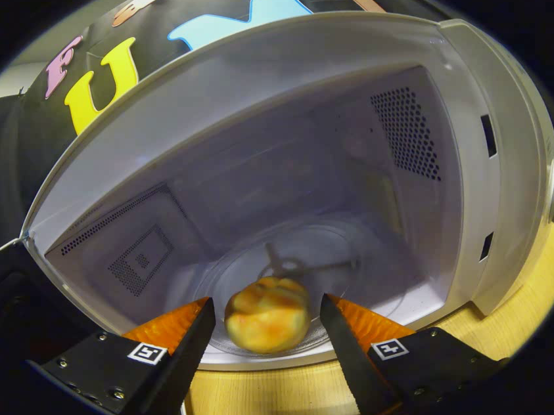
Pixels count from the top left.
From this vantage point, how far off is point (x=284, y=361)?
About 12.1 centimeters from the camera.
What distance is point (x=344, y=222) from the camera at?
Its depth is about 26.0 centimeters.
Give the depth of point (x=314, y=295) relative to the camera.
The depth is 18.2 centimeters.
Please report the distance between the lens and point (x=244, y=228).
Depth: 31.7 centimeters.
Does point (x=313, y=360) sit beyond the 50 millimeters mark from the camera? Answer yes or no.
Yes.
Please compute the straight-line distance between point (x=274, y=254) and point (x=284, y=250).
It's about 1.5 centimeters.
